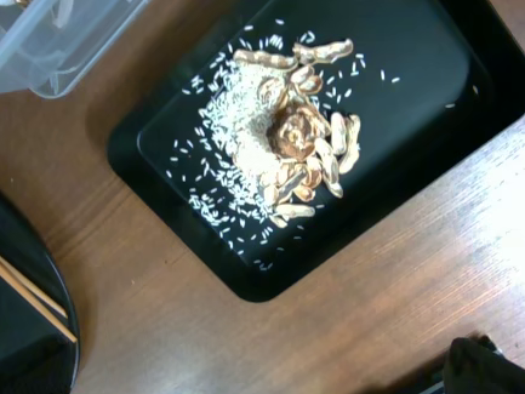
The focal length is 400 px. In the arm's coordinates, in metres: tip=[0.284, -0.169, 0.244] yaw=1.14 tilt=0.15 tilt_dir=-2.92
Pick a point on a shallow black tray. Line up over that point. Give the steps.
Shallow black tray: pixel (435, 39)
Where the gripper would land: (284, 165)
Error right in the picture ≈ 0.110 m
Error up in the picture ≈ 0.097 m
Picture right, in the arm's axes = (cos(yaw), sin(yaw)) = (cos(1.14), sin(1.14)) = (0.418, 0.909)
Picture up, in the arm's axes = (-sin(yaw), cos(yaw)) = (-0.909, 0.418)
Move = error right · picture right + error up · picture up = 0.110 · (0.418, 0.909) + 0.097 · (-0.909, 0.418) = (-0.042, 0.141) m
Goal = tip + move = (0.284, -0.169) + (-0.042, 0.141) = (0.242, -0.028) m
Distance to move = √((-0.042)² + 0.141²) = 0.147 m
Lined up already (within 0.02 m)? 0.147 ≥ 0.02, so no
